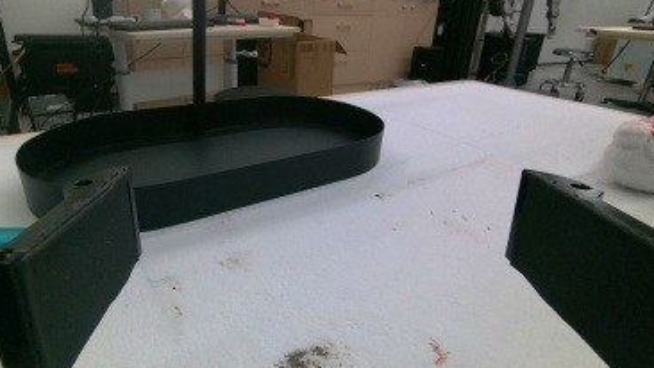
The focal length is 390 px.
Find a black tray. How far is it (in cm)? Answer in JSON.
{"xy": [274, 147], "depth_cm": 36.8}
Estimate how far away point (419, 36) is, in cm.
330.2
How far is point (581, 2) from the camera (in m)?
3.63
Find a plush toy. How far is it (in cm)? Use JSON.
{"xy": [635, 149], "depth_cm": 30.4}
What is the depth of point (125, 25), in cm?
140.0
